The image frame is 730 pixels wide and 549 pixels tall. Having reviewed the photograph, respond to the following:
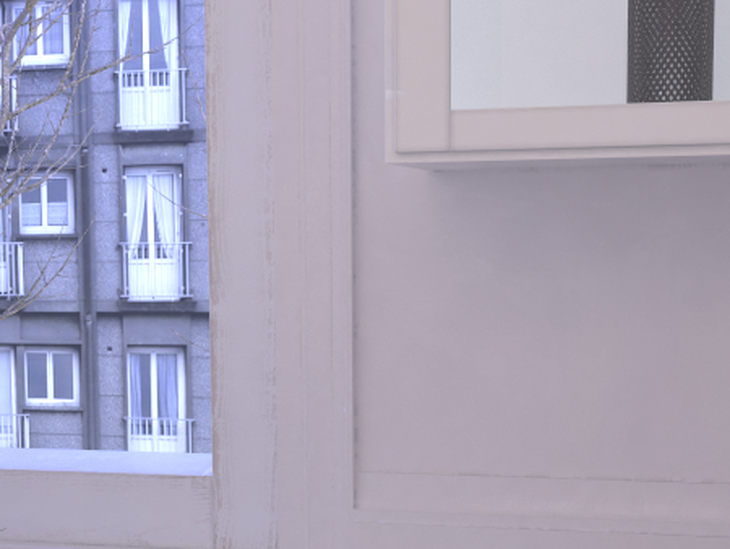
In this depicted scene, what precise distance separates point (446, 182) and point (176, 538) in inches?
25.4

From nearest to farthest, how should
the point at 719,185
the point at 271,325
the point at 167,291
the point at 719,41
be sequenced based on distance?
the point at 719,41
the point at 719,185
the point at 271,325
the point at 167,291

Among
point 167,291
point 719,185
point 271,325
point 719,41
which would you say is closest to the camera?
point 719,41

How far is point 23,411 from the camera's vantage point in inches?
221

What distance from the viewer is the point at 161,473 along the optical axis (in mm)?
2070

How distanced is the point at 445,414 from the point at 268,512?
0.30 metres

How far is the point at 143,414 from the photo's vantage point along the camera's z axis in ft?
18.1

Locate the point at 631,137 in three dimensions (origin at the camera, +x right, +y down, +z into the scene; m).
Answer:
(0.27, -0.14, 1.52)

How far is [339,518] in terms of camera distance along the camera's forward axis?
198 cm

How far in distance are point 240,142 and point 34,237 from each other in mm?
3706

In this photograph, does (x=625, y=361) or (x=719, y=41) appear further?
(x=625, y=361)

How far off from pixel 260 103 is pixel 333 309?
0.31m

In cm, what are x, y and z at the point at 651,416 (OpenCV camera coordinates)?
(37, 19, 192)

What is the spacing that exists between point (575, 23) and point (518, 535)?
73 centimetres

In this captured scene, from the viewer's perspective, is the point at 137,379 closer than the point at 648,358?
No

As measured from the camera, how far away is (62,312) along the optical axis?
5.55m

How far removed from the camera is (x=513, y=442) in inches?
76.7

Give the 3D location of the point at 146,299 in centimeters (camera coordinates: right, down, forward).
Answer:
(-84, 10, 550)

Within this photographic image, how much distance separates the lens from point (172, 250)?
5470 millimetres

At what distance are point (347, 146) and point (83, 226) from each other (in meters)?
3.73

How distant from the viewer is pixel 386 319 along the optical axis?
197 cm

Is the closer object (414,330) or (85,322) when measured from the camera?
(414,330)

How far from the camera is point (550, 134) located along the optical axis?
1.53 metres
